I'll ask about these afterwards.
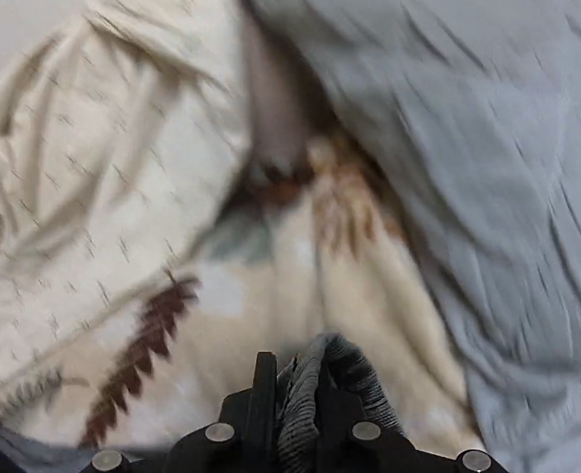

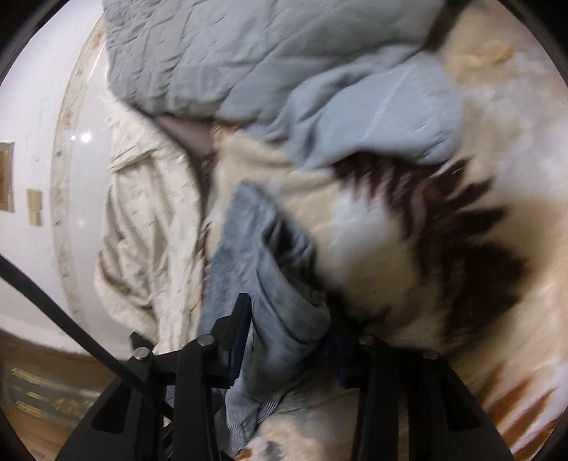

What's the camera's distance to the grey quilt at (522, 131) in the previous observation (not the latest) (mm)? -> 136 mm
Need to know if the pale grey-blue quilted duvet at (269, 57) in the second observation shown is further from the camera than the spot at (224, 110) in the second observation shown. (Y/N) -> N
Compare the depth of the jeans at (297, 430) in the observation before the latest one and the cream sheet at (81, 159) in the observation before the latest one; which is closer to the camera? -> the jeans
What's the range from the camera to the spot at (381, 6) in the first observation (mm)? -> 181 mm
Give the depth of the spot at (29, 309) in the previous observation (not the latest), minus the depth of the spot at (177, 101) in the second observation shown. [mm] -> 117 mm
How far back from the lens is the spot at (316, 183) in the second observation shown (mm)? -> 140 mm
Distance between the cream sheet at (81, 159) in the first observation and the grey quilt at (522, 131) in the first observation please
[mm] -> 389 mm
